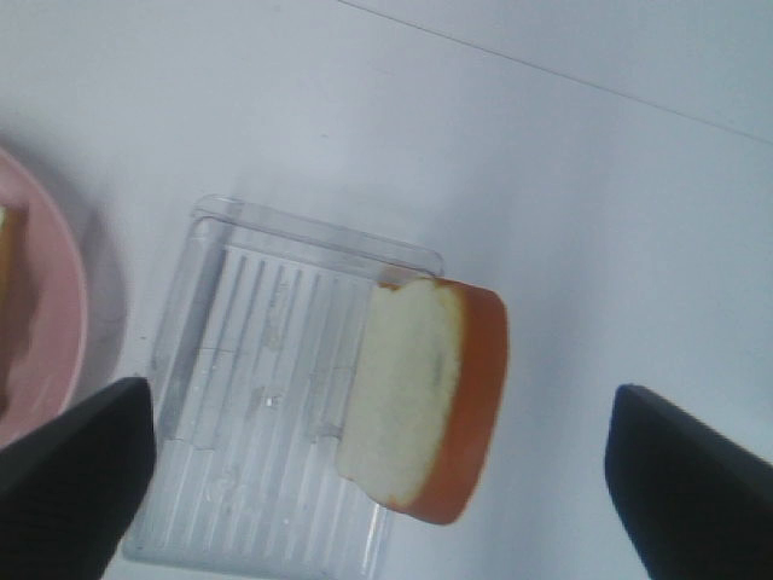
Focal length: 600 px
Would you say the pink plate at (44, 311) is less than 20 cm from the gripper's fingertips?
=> No
